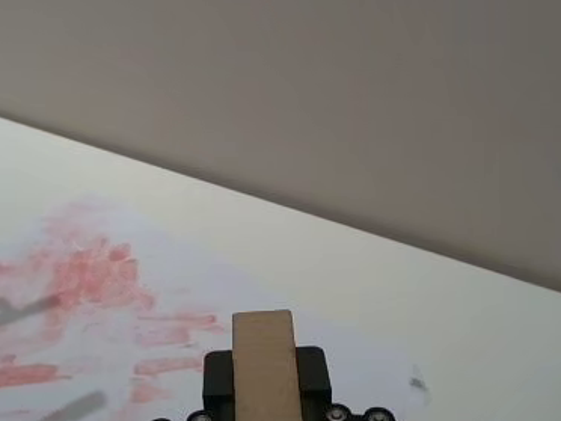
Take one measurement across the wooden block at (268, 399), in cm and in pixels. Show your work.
True span ≈ 1.6 cm
Endpoints: (236, 401), (299, 398)
Apparent span = √((299 - 236)² + (401 - 398)²) = 63 px
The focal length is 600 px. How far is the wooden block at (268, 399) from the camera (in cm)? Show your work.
Depth = focal length · true span / apparent span = 600 · 1.6 / 63 = 15.2 cm
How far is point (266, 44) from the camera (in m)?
0.399
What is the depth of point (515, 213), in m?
0.370
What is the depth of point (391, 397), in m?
0.304
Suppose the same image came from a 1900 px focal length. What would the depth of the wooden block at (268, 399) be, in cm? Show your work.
Depth = focal length · true span / apparent span = 1900 · 1.6 / 63 = 48.3 cm
